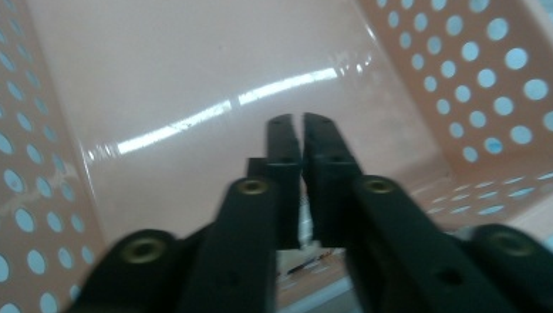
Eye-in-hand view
Which has the larger depth value, point 370,53 or point 33,155?
point 370,53
What is the depth value of point 132,130 in cm?
17.2
checking depth order, point 286,29 or point 39,94 nearer the camera?
point 39,94
Camera distance of point 194,185 in cm?
16.9
What's the distance between point 286,29 and point 33,155 in cm?
15.1
